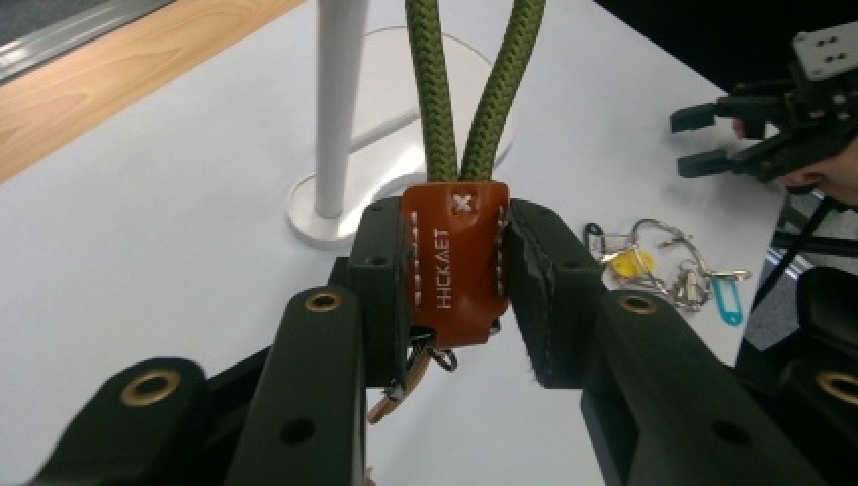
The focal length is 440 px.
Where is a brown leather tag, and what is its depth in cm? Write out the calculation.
Pixel: (454, 211)
Endpoints: (454, 183), (454, 347)
Apparent span = 347 - 183 = 164 px
Physical span ≈ 4.0 cm
Distance = focal length * physical span / apparent span = 440 * 4.0 / 164 = 10.7 cm
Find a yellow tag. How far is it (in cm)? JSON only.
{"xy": [626, 268], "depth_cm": 37.1}
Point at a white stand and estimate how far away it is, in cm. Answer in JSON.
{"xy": [383, 167], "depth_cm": 34.7}
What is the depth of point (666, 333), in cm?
6.8
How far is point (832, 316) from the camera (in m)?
0.468
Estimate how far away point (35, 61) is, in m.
1.004
